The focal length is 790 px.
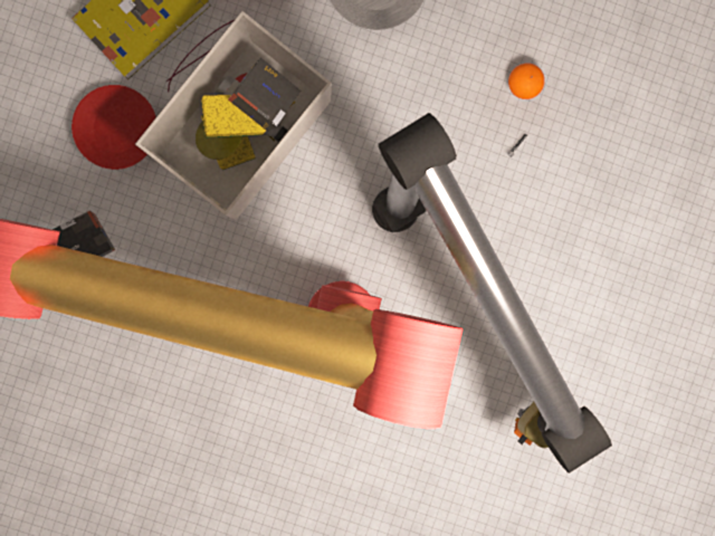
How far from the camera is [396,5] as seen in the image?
156.9 centimetres

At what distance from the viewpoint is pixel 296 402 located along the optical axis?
5.168 feet

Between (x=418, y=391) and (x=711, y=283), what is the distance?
982 mm

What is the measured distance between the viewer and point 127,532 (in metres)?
1.563

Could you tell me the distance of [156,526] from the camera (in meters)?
1.565

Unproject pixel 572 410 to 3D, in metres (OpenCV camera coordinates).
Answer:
(0.306, 0.203, 1.129)

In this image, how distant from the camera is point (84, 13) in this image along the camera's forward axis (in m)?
1.519

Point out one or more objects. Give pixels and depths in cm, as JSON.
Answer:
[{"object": "plate", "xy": [112, 126], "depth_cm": 154.8}, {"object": "box", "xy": [264, 95], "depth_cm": 139.8}, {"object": "sponge", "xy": [226, 118], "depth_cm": 142.7}]

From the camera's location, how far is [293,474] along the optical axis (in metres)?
1.576

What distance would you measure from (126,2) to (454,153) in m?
0.856

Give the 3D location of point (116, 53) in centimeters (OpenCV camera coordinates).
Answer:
(-46.3, -41.3, 152.3)

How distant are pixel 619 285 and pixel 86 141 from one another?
1094mm

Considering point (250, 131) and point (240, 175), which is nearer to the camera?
point (250, 131)

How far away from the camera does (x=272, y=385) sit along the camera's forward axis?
157.2 cm

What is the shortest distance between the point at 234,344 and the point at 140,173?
730 millimetres

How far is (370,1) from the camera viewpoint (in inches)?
61.75

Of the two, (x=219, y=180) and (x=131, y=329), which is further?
(x=219, y=180)

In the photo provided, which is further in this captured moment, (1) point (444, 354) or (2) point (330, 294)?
(2) point (330, 294)
